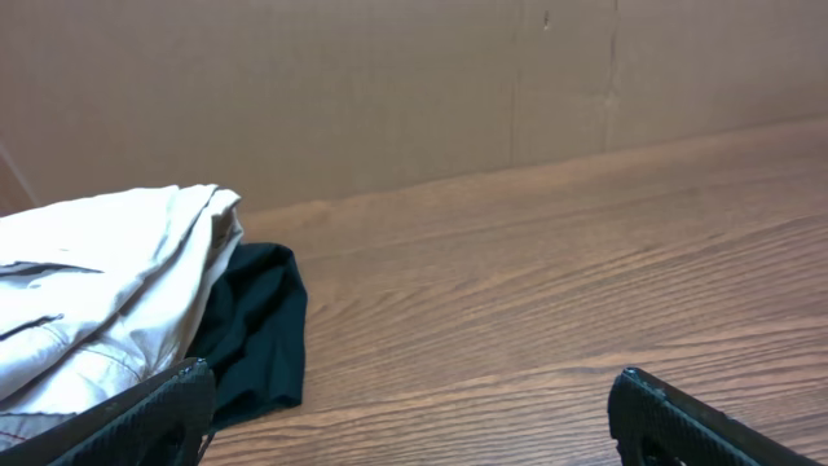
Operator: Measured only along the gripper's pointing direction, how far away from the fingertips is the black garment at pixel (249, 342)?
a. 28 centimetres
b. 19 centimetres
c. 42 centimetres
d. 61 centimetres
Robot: b. 19 centimetres
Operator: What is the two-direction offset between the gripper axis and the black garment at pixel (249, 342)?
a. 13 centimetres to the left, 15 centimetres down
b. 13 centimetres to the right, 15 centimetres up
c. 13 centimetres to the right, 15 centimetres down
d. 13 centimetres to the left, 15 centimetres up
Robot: a. 13 centimetres to the left, 15 centimetres down
